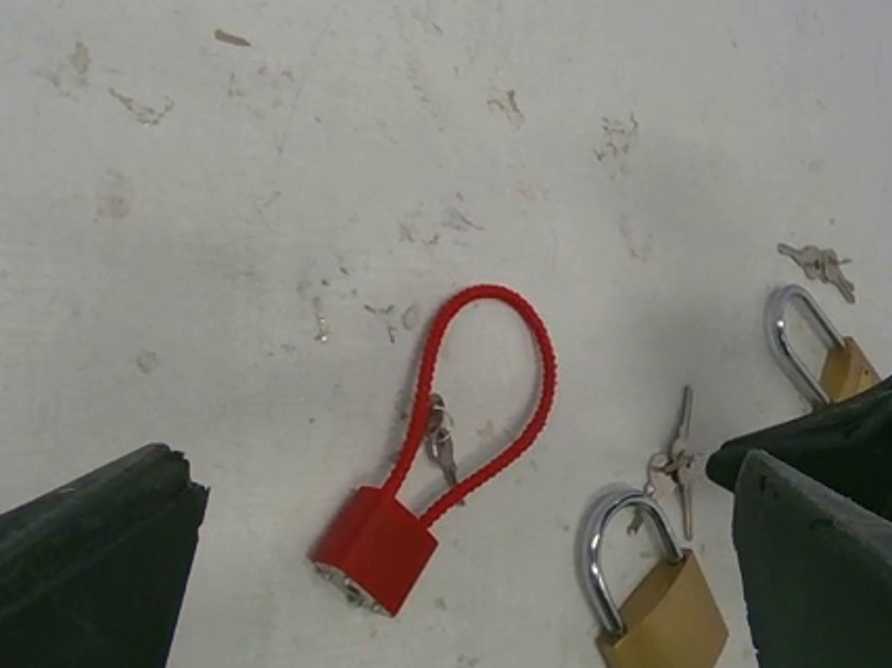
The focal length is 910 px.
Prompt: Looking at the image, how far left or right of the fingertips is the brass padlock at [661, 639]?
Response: right: 8.0 centimetres

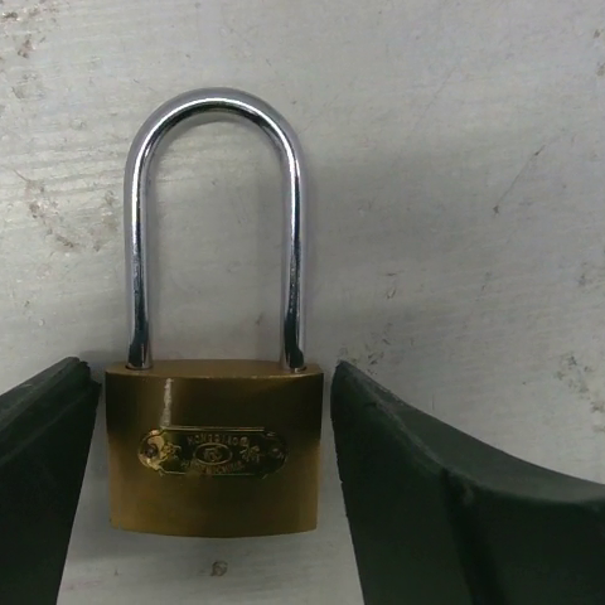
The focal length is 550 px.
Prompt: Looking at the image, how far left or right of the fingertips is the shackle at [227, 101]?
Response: right: 0.5 centimetres

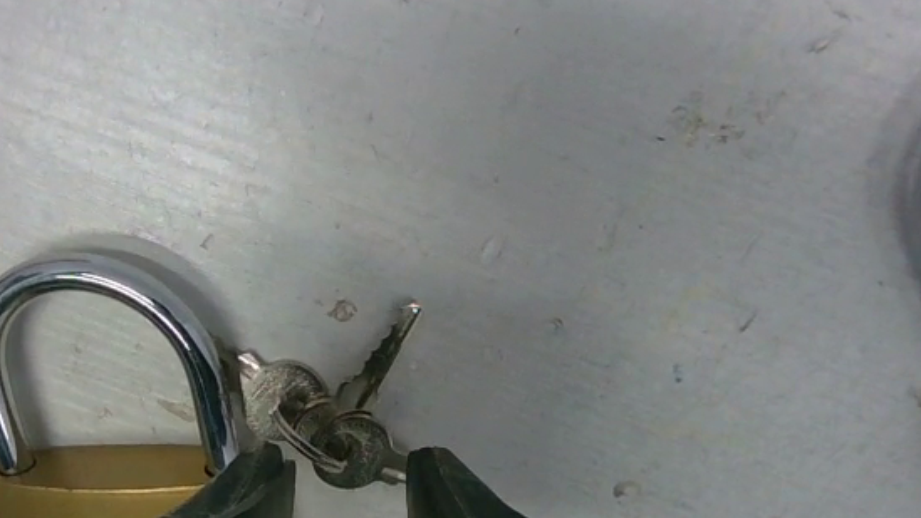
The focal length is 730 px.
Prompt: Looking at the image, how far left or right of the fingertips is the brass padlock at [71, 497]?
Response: left: 6.2 centimetres

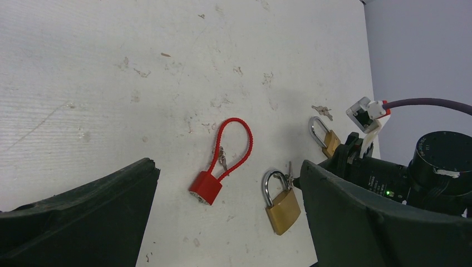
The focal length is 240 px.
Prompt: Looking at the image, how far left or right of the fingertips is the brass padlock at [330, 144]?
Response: right: 21.0 centimetres

